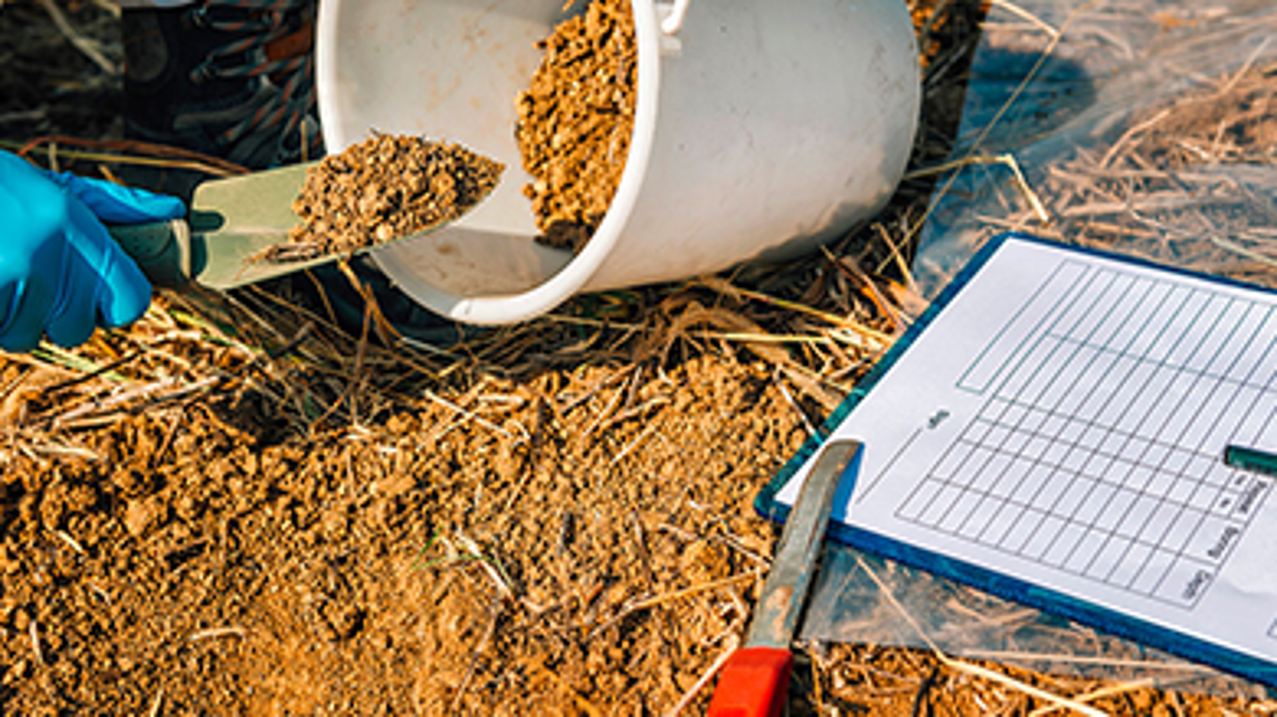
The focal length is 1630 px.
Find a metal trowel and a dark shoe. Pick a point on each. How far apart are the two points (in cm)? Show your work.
Metal trowel: at (227, 234), depth ≈ 77.0 cm
Dark shoe: at (257, 109), depth ≈ 92.0 cm
Offset across the image ≈ 8.4 cm
Depth offset = 92.0 - 77.0 = 15.0 cm
Distance = √(offset across the image² + depth offset²) = √(8.4² + 15.0²) = 17.2 cm
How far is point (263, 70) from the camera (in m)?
0.92
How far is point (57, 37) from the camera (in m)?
1.09
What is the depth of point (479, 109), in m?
0.85
